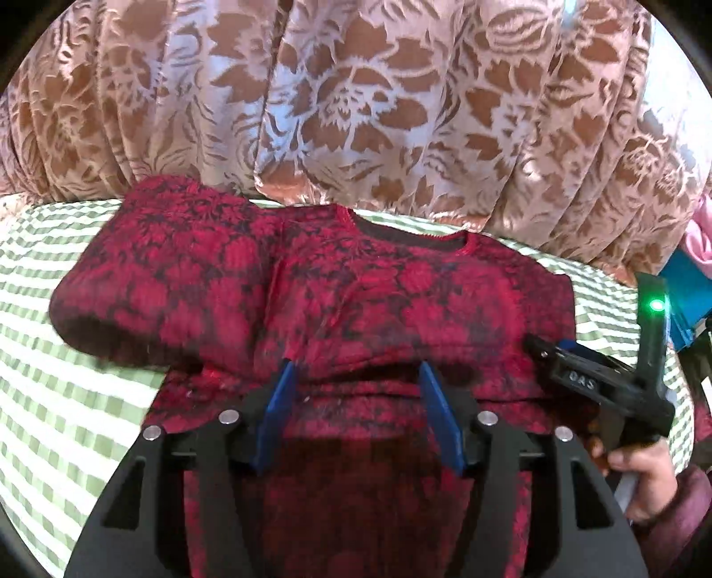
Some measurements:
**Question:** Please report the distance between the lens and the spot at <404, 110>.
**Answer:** 26.0 centimeters

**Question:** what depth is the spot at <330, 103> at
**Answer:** 26.8 centimeters

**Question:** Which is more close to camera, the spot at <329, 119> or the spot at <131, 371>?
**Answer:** the spot at <131, 371>

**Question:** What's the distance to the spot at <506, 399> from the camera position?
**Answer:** 17.2 centimeters

